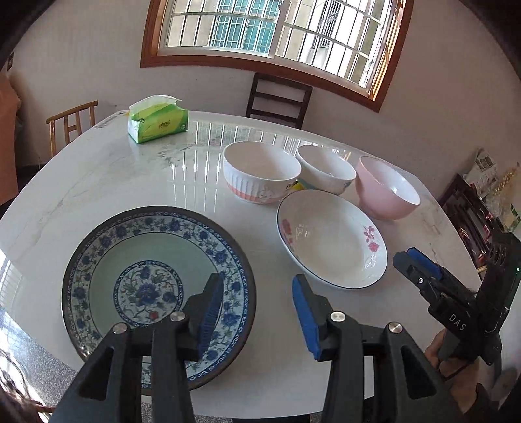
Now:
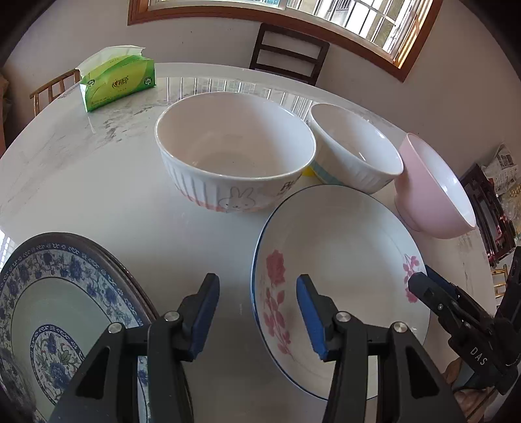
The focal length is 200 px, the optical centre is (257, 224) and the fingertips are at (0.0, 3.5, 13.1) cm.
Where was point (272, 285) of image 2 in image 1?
[285, 230]
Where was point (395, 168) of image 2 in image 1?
[350, 177]
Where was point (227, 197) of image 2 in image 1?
[262, 190]
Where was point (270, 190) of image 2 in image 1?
[281, 188]
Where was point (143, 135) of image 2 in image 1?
[194, 164]
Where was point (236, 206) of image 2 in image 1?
[265, 196]
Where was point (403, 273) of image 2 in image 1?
[364, 236]
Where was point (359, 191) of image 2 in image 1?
[330, 193]
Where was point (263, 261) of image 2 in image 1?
[280, 222]
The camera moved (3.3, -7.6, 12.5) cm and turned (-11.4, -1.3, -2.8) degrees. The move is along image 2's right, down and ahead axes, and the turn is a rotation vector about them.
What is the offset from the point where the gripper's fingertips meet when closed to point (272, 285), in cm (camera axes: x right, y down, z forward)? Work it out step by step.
Match in image 1: (285, 230)
Lens distortion: small
With the camera's turn undone = (285, 230) rotated by (11.4, 1.3, 2.8) degrees = (291, 191)
Parallax in y = 191 - 285 = -94 px
Pixels from centre = 191 - 224 = -33 px
Depth = (focal length * move down - pixels from centre * move ahead) / parallax = (200 * (-7.6) - (-33) * 12.5) / (-94) = (-1520 - (-412.5)) / (-94) = -1107.5 / (-94) = 11.8 cm
Right of the camera = (x - centre x) * depth / focal length = (272 - 257) * 11.8 / 200 = 0.9 cm
Down from the camera = (y - centre y) * depth / focal length = (285 - 224) * 11.8 / 200 = 3.6 cm
Offset = (right, down, depth) - fingertips = (0.9, 3.6, 11.8) - (0.0, 3.5, 13.1) = (0.9, 0.1, -1.3) cm
Between the fingers? yes
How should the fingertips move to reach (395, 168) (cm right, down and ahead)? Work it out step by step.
Match in image 1: (350, 177)
Lens distortion: too large to triangulate
Depth by eye: about 16.6 cm
Right of the camera: about 14.5 cm
Down from the camera: about -5.9 cm
Offset = (right, down, depth) - fingertips = (14.5, -5.9, 16.6) - (0.0, 3.5, 13.1) = (14.5, -9.4, 3.5) cm
Between the fingers? no
